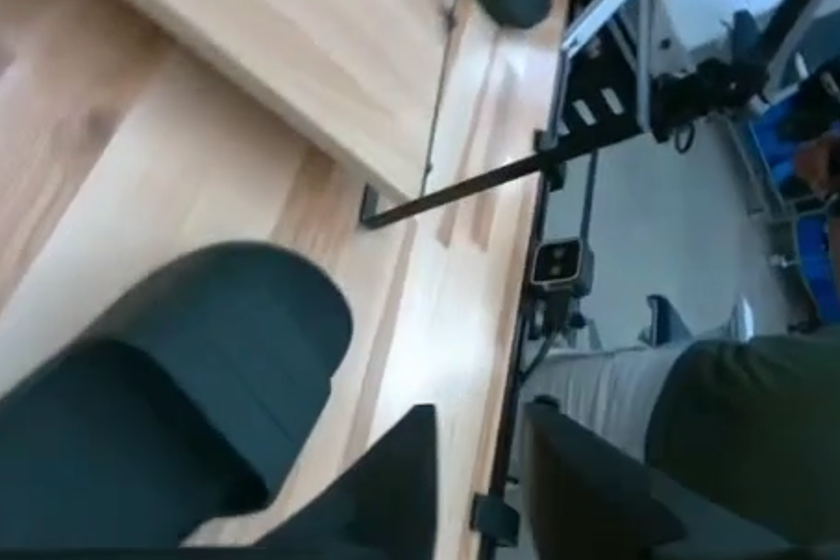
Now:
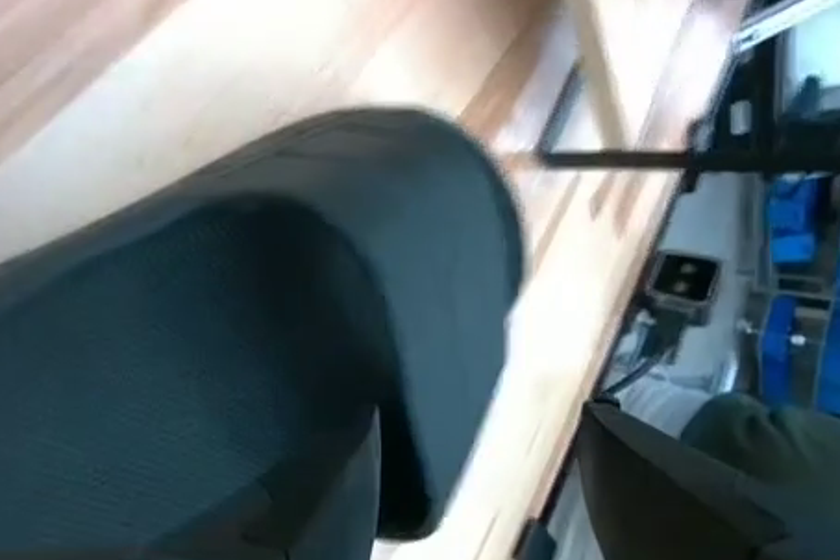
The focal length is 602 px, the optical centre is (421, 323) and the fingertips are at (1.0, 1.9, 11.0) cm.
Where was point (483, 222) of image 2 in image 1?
[270, 311]
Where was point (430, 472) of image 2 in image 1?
[265, 478]
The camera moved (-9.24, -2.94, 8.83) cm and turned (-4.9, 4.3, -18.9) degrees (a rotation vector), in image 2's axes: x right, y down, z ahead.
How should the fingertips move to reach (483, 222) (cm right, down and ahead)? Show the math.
Match in image 1: (270, 311)
Lens distortion: small
With the camera's turn undone = (270, 311) rotated by (4.9, -4.3, 18.9) degrees = (241, 202)
Shift in x = 241 - 483 = -242 px
Pixels from centre = 241 - 421 = -180 px
Depth = (focal length * move right - pixels from centre * move ahead) / shift = (602 * (-9.24) - (-180) * 8.83) / (-242) = (-5562.48 - (-1589.4)) / (-242) = -3973.08 / (-242) = 16.4 cm
Right of the camera = (x - centre x) * depth / focal length = (483 - 421) * 16.4 / 602 = 1.7 cm
Down from the camera = (y - centre y) * depth / focal length = (222 - 323) * 16.4 / 602 = -2.8 cm
From the fingertips = (right, down, depth) - fingertips = (1.7, -2.8, 16.4) - (1.0, 1.9, 11.0) = (0.7, -4.7, 5.4) cm
Is that point where the fingertips would close? no
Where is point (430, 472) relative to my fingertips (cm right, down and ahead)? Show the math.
Match in image 1: (265, 478)
Lens distortion: small
With the camera's turn undone = (265, 478) rotated by (4.9, -4.3, 18.9) degrees = (185, 362)
Shift in x = 185 - 430 = -245 px
Pixels from centre = 185 - 421 = -236 px
Depth = (focal length * move right - pixels from centre * move ahead) / shift = (602 * (-9.24) - (-236) * 8.83) / (-245) = (-5562.48 - (-2083.88)) / (-245) = -3478.6 / (-245) = 14.2 cm
Right of the camera = (x - centre x) * depth / focal length = (430 - 421) * 14.2 / 602 = 0.2 cm
Down from the camera = (y - centre y) * depth / focal length = (472 - 323) * 14.2 / 602 = 3.5 cm
From the fingertips = (right, down, depth) - fingertips = (0.2, 3.5, 14.2) - (1.0, 1.9, 11.0) = (-0.8, 1.6, 3.2) cm
Is that point where the fingertips would close? no
